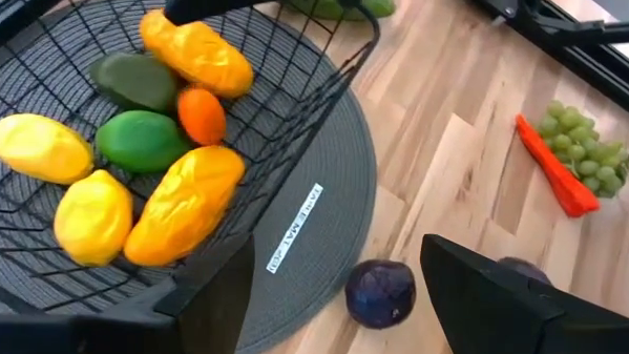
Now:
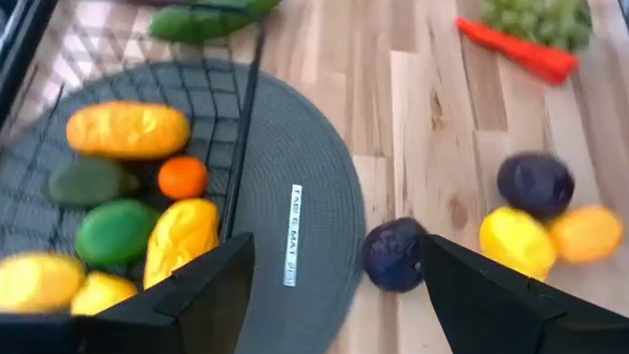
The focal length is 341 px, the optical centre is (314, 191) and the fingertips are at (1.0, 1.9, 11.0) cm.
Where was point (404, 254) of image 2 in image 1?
[390, 295]
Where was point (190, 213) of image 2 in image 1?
[220, 160]
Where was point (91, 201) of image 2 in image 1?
[134, 99]
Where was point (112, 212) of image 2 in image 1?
[150, 120]
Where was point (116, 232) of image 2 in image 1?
[144, 139]
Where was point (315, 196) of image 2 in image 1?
[330, 203]
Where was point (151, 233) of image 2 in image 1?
[178, 159]
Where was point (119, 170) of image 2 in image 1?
[173, 84]
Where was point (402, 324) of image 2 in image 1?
out of view
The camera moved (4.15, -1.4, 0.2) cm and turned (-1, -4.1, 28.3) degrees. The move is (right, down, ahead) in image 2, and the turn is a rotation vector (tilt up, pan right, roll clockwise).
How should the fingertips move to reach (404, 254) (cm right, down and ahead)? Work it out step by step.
Match in image 1: (390, 295)
Lens distortion: small
Corrected for the turn = (390, 295) rotated by (1, 4.1, -28.3) degrees = (455, 236)
Shift in x = 455 - 404 = 51 px
Pixels from centre = 455 - 314 = 141 px
Depth = (focal length * move right - pixels from centre * move ahead) / shift = (341 * 4.15 - 141 * 0.2) / 51 = (1415.15 - 28.2) / 51 = 1386.95 / 51 = 27.2 cm
Right of the camera = (x - centre x) * depth / focal length = (404 - 314) * 27.2 / 341 = 7.2 cm
Down from the camera = (y - centre y) * depth / focal length = (254 - 191) * 27.2 / 341 = 5.0 cm
Offset = (right, down, depth) - fingertips = (7.2, 5.0, 27.2) - (1.0, 1.9, 11.0) = (6.2, 3.1, 16.2) cm
If I closed now, would that point be between the fingertips? no
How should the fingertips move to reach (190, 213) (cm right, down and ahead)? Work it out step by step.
Match in image 1: (220, 160)
Lens distortion: small
Corrected for the turn = (220, 160) rotated by (1, 4.1, -28.3) degrees = (240, 196)
Shift in x = 240 - 190 = 50 px
Pixels from centre = 240 - 314 = -74 px
Depth = (focal length * move right - pixels from centre * move ahead) / shift = (341 * 4.15 - (-74) * 0.2) / 50 = (1415.15 - (-14.8)) / 50 = 1429.95 / 50 = 28.6 cm
Right of the camera = (x - centre x) * depth / focal length = (190 - 314) * 28.6 / 341 = -10.4 cm
Down from the camera = (y - centre y) * depth / focal length = (213 - 191) * 28.6 / 341 = 1.8 cm
Offset = (right, down, depth) - fingertips = (-10.4, 1.8, 28.6) - (1.0, 1.9, 11.0) = (-11.4, -0.1, 17.6) cm
If I closed now, would that point be between the fingertips? no
